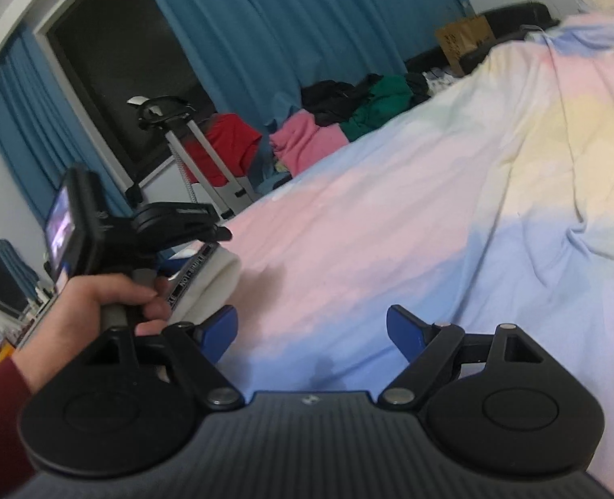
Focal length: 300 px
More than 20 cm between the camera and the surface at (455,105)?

Yes.

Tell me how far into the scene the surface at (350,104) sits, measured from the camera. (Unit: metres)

Estimated at 1.176 m.

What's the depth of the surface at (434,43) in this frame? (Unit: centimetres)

Its depth is about 134.8 cm.

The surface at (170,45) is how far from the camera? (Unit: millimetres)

Somewhere near 1335 mm.

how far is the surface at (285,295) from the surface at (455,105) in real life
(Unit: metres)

Approximately 0.456 m.

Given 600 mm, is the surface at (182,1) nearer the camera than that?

No.

